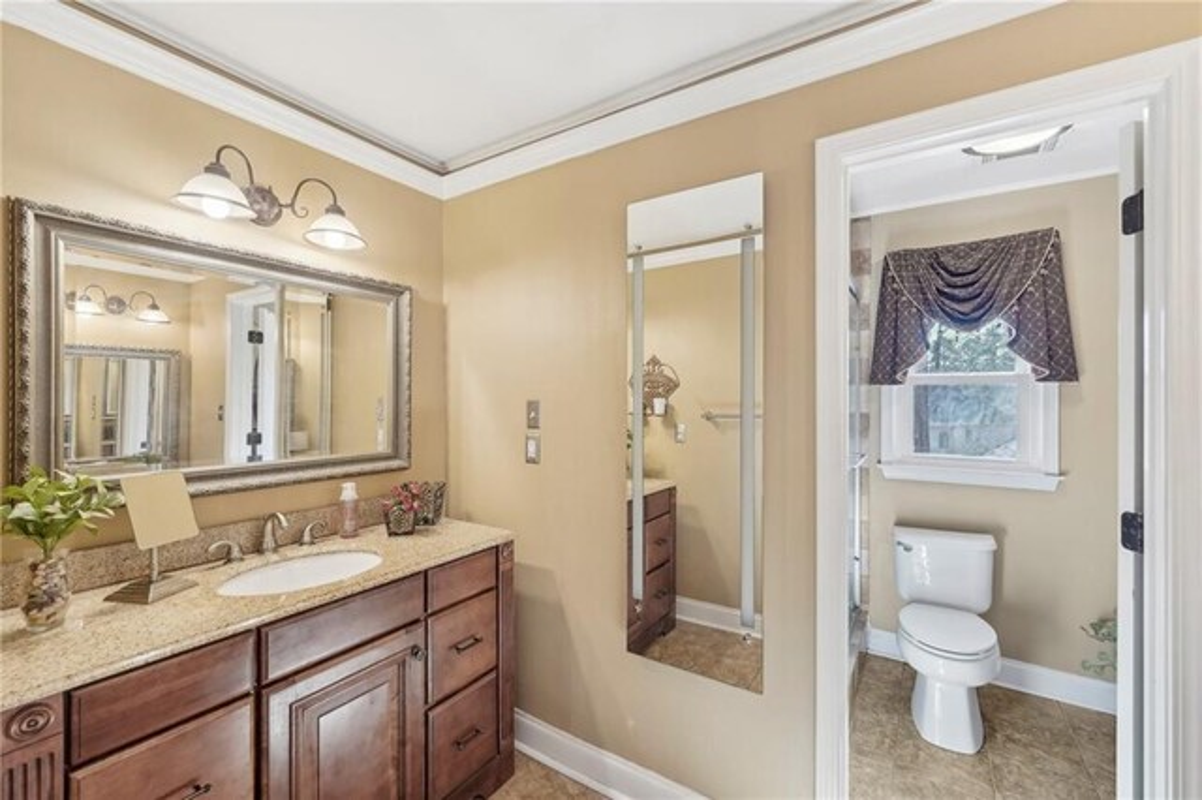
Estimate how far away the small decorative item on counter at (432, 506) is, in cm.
204.1
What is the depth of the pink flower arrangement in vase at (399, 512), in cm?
195.4
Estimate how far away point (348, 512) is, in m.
1.918
